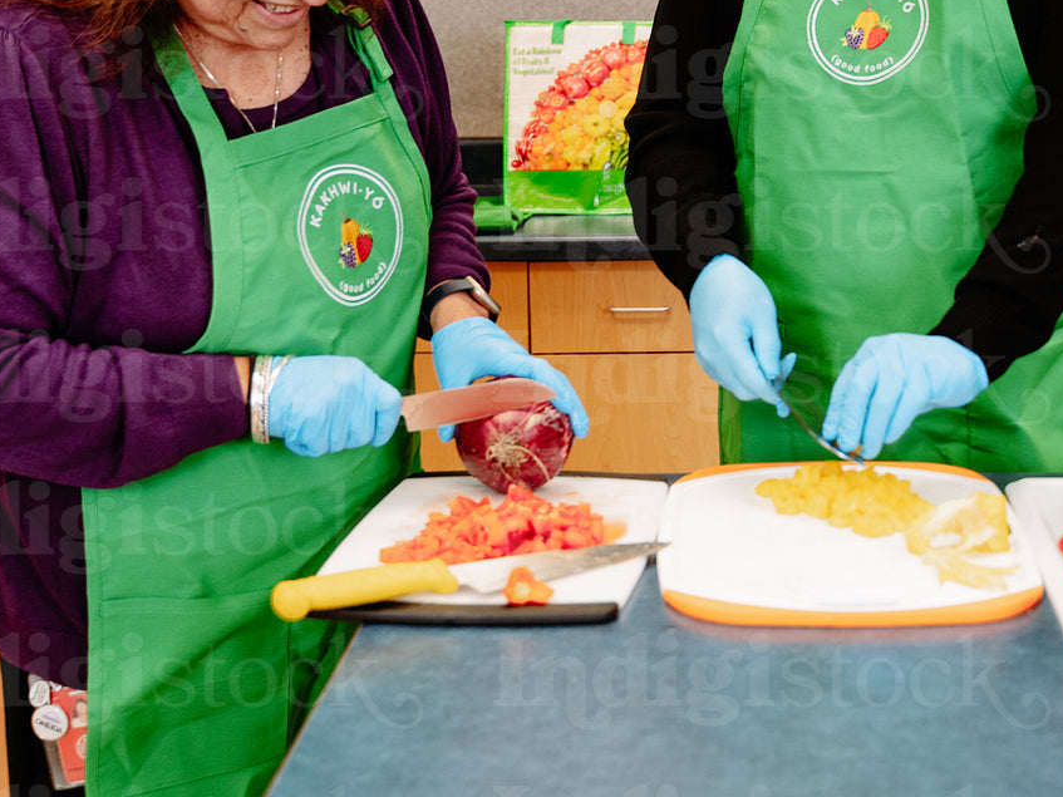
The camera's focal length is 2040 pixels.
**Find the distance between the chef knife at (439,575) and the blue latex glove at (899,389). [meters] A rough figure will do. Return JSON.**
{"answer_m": 0.5}

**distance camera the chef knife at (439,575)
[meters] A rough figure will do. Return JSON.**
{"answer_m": 1.6}

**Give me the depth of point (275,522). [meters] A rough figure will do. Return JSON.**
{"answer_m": 1.8}

